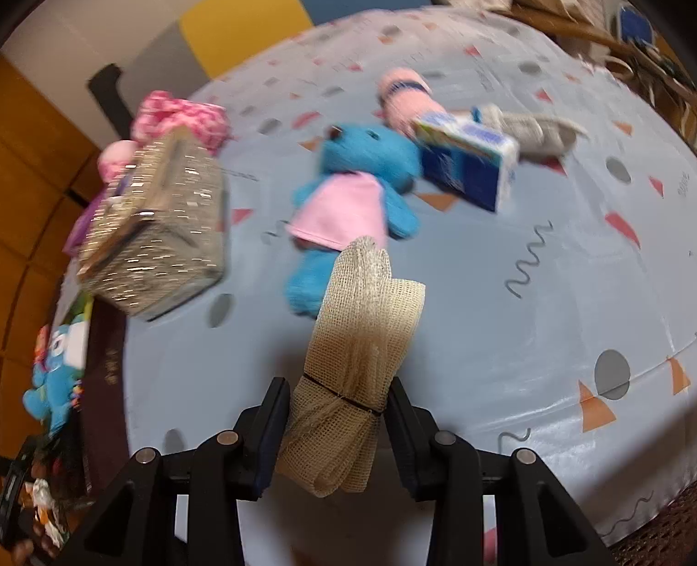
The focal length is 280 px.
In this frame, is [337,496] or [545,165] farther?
[545,165]

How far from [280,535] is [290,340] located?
0.129 metres

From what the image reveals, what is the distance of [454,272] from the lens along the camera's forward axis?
164 millimetres

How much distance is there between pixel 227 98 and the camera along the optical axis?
48.6 cm

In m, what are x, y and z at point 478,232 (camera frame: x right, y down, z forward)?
(0.086, -0.035, 0.172)

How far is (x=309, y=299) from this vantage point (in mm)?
166

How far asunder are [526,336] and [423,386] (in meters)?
0.065

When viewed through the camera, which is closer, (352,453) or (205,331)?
(352,453)

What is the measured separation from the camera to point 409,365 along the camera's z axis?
0.478ft

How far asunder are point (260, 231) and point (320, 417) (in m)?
0.182

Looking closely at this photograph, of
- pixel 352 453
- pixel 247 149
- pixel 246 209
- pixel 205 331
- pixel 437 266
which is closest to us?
pixel 352 453

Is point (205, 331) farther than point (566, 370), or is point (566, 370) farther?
point (205, 331)

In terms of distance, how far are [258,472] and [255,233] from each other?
0.210 metres

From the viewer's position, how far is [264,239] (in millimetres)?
231

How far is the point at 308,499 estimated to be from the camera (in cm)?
12.2

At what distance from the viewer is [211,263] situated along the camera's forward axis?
0.207 metres

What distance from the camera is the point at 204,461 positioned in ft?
0.189

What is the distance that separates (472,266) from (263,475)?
0.509 feet

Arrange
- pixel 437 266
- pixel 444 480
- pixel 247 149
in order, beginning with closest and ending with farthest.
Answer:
pixel 444 480 → pixel 437 266 → pixel 247 149

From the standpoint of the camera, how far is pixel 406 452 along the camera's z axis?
0.243 ft

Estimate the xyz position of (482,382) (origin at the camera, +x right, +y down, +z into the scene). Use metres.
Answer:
(0.070, 0.050, 0.128)

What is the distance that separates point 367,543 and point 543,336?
148 mm

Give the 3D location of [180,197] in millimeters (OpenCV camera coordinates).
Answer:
(-127, -69, 181)
